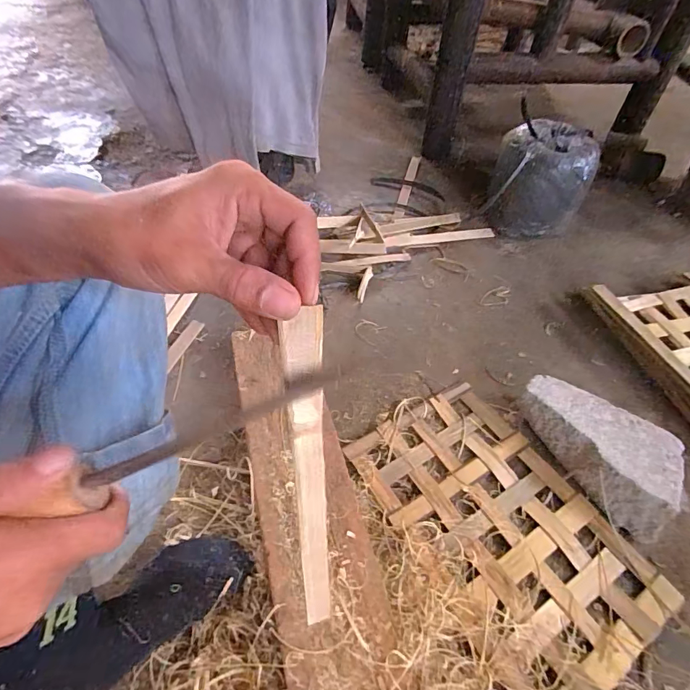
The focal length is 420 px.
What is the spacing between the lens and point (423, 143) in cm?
116.3

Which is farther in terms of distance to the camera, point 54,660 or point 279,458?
point 279,458

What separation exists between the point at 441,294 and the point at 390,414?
287 mm

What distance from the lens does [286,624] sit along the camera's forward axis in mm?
410

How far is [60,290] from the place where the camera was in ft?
1.074

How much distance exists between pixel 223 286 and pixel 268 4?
603mm

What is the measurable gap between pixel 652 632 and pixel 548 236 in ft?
2.296

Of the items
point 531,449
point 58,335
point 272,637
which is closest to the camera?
point 58,335

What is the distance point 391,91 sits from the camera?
143.2cm

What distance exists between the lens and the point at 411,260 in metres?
0.858

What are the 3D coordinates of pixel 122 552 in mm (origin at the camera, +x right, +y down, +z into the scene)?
(-194, 180, 373)

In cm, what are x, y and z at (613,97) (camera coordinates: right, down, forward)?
(88.9, -82.0, 137.8)

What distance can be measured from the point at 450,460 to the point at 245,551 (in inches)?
11.04

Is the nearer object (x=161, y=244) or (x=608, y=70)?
(x=161, y=244)

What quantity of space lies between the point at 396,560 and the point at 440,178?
35.48 inches

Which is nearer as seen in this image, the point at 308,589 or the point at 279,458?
the point at 308,589

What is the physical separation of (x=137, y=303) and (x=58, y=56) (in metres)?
1.843

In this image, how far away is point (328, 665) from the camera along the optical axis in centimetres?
39.4

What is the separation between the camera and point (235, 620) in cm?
44.1

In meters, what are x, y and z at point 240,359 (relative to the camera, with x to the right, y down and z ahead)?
(-0.153, 0.021, 0.624)

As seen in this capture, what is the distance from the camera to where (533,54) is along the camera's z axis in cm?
98.4

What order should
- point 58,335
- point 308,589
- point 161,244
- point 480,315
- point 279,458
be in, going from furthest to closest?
point 480,315 > point 279,458 > point 308,589 > point 58,335 > point 161,244

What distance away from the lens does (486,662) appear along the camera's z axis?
0.419 m
